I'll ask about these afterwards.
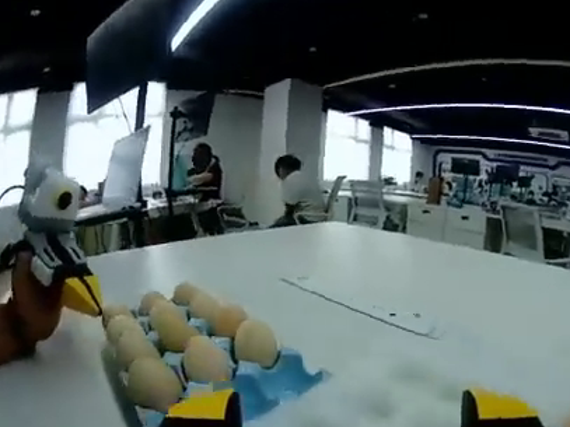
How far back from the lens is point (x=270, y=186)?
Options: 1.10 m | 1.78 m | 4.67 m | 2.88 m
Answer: 4.67 m
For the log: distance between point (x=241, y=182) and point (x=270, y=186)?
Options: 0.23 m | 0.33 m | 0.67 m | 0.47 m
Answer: 0.67 m
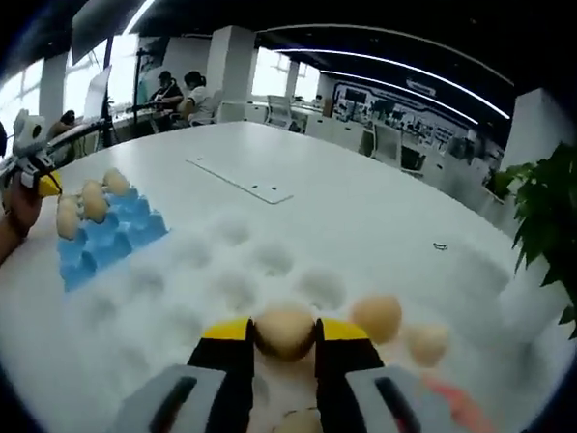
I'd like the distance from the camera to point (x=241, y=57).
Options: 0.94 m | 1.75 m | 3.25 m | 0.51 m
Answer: 3.25 m
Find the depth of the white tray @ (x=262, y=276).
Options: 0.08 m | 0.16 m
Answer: 0.16 m
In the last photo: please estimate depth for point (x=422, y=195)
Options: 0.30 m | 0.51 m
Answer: 0.51 m
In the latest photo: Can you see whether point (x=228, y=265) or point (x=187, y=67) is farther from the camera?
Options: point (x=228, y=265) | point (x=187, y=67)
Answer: point (x=187, y=67)
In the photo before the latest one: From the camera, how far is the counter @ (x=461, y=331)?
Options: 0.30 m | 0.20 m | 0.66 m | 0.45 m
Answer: 0.30 m
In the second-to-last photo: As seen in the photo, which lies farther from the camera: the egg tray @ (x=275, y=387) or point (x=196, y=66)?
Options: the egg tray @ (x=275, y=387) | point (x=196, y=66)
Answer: point (x=196, y=66)
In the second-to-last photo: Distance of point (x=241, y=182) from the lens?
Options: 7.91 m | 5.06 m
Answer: 5.06 m
